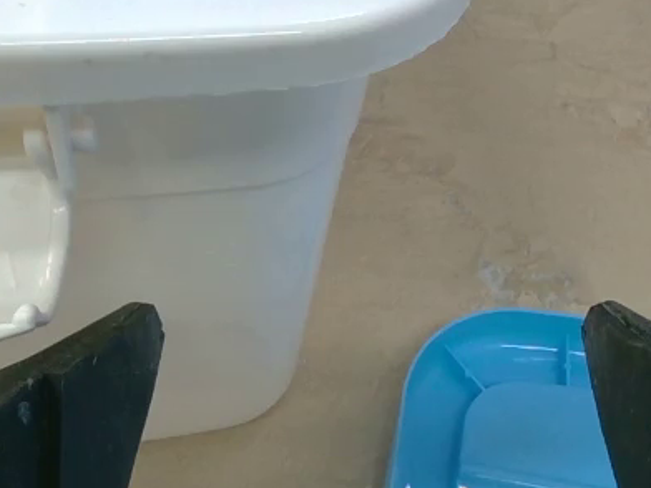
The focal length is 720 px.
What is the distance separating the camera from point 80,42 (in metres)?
0.10

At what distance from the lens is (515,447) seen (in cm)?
24.6

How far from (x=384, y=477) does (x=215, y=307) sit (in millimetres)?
103

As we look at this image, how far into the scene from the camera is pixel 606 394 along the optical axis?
5.23 inches

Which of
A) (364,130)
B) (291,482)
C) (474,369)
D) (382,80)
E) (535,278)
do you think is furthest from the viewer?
(382,80)

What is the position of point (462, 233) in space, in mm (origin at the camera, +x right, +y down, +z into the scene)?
(61, -5, 316)

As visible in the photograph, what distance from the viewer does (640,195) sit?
1.122 ft

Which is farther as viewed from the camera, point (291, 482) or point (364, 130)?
point (364, 130)

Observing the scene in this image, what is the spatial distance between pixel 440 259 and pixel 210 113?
7.75 inches

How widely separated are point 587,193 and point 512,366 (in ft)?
0.38

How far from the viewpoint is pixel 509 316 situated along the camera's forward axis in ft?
0.89

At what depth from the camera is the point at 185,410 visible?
22.6cm

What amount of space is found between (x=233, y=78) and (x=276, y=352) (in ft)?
0.41

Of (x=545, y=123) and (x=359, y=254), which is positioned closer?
(x=359, y=254)

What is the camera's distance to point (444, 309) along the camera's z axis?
0.950 feet

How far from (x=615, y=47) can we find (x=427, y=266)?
0.718ft

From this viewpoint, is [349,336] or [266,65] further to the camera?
[349,336]

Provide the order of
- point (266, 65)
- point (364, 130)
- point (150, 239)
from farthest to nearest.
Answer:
point (364, 130)
point (150, 239)
point (266, 65)

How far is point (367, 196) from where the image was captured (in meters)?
0.33

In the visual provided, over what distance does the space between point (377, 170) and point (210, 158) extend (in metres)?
0.21

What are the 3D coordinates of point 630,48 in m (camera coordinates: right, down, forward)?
(0.186, -0.119, 0.423)

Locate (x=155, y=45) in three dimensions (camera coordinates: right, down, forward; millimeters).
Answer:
(-23, -27, 99)

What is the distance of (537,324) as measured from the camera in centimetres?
27.1
